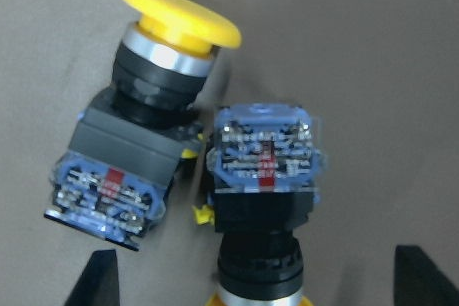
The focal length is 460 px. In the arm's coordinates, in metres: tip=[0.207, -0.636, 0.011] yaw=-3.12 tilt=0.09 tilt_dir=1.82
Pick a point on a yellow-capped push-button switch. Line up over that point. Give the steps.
Yellow-capped push-button switch: pixel (172, 20)
Spot straight below the gripper: (252, 258)
Gap right in the image ≈ -0.025 m
Gap up in the image ≈ 0.082 m
Image right, in the arm's axes = (cos(yaw), sin(yaw)) = (cos(-3.12), sin(-3.12)) = (-1.000, -0.022)
Image up, in the arm's axes = (-sin(yaw), cos(yaw)) = (0.022, -1.000)
Move = gap right × image right + gap up × image up = -0.025 × (-1.000, -0.022) + 0.082 × (0.022, -1.000) = (0.027, -0.081) m
Goal = tip + move = (0.207, -0.636) + (0.027, -0.081) = (0.234, -0.717) m
Length of the move = √(0.027² + (-0.081)²) = 0.085 m
Lined up before moving (within 0.02 m)? 0.085 ≥ 0.02, so no
